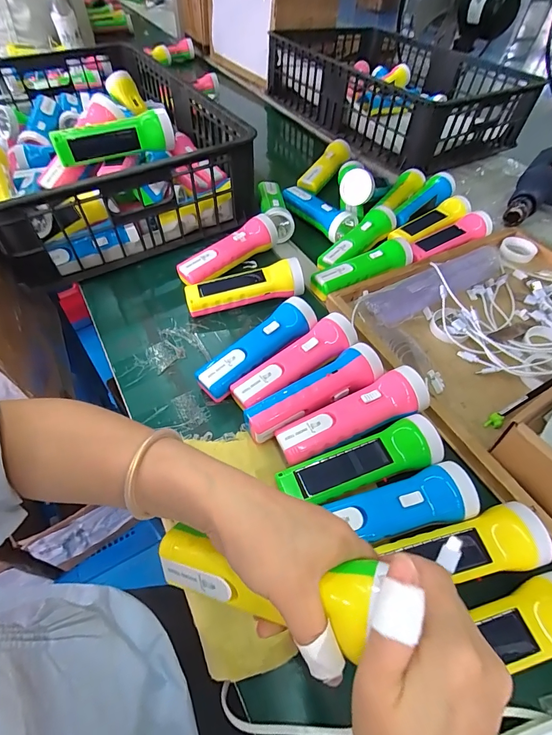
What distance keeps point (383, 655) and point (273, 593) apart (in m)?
0.06

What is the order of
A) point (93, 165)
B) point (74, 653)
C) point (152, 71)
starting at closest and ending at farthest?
point (74, 653) → point (93, 165) → point (152, 71)

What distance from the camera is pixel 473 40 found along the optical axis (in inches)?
42.66

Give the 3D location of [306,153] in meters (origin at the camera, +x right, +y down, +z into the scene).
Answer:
(0.082, -0.579, 1.004)

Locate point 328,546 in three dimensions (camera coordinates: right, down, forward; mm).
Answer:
(30, 103, 209)

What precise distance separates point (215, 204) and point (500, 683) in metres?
0.63

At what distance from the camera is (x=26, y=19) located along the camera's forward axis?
104.4 cm

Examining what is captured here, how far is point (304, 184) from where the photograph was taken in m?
0.71

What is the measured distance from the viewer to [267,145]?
1100mm

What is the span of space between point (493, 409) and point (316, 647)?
344mm

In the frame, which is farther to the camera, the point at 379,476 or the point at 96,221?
the point at 96,221

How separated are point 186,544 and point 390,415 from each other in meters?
0.23

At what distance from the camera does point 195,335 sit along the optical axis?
499 mm

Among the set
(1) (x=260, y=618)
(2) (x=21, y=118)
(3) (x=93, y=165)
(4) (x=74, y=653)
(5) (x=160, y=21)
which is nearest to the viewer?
(1) (x=260, y=618)

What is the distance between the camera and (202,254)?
0.54 metres

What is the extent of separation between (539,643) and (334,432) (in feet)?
0.71

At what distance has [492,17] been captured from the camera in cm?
102.4

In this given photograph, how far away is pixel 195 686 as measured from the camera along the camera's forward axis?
0.40 metres

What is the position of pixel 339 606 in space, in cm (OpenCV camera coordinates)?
(3.5, 13.2, 20.0)

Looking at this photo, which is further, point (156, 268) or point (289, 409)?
point (156, 268)

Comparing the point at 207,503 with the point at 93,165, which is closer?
the point at 207,503

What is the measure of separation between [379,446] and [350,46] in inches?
48.36

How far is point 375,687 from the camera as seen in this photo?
16.3 centimetres
